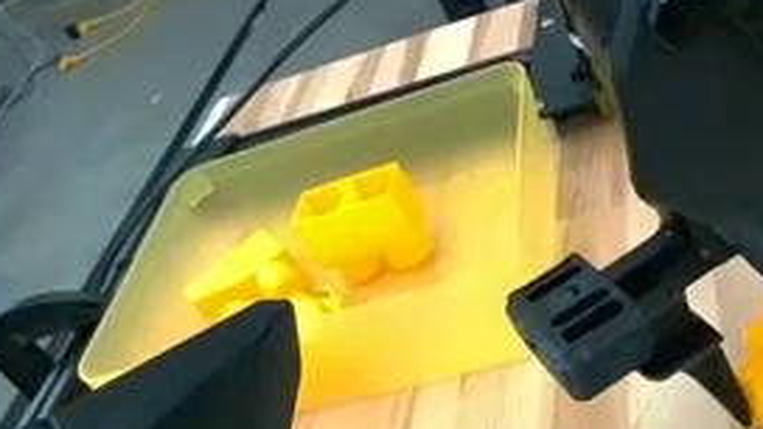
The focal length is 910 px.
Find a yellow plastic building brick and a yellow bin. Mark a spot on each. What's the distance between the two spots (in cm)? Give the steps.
Yellow plastic building brick: pixel (363, 214), depth ~ 51.6 cm
Yellow bin: pixel (419, 332), depth ~ 44.0 cm
Offset across the image ~ 6.8 cm
Depth offset = 51.6 - 44.0 = 7.6 cm
Straight-line distance = sqrt(offset across the image**2 + depth offset**2) = sqrt(6.8**2 + 7.6**2) = 10.2 cm
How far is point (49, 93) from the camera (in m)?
3.865
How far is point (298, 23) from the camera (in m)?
3.224
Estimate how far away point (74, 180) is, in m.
3.082
